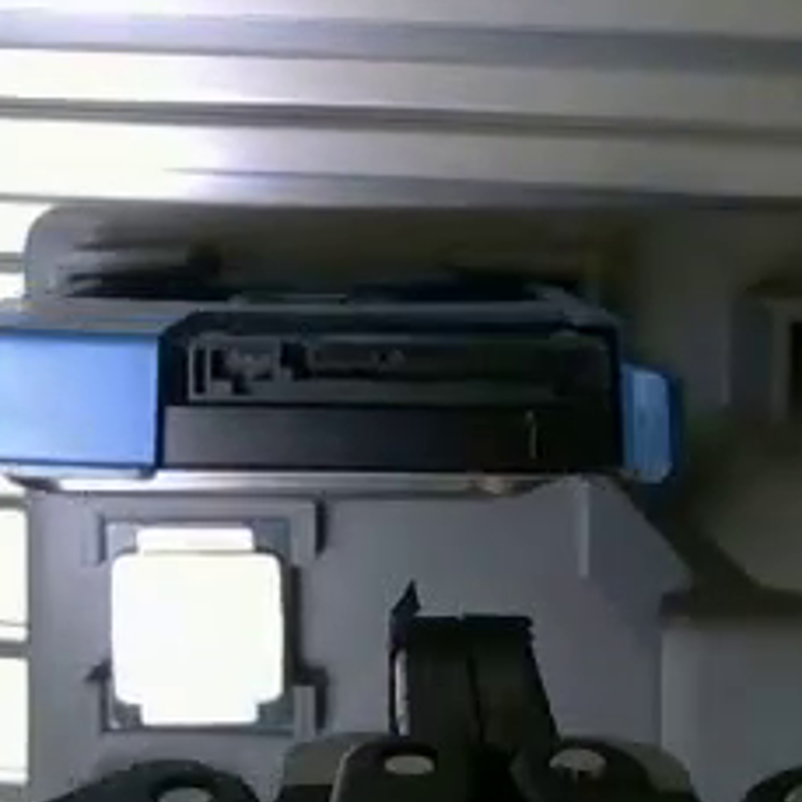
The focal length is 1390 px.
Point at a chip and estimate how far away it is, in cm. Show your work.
Location: (190, 628)
Edges: (113, 628), (281, 628)
Apparent size = 281 − 113 = 168 px
True size ≈ 4.1 cm
Distance = focal length × true size / apparent size = 1390 × 4.1 / 168 = 33.9 cm
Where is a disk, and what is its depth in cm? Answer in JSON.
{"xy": [285, 393], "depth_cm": 20.1}
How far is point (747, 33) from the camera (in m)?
0.350
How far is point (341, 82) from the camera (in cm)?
35.4
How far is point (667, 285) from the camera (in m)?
0.349
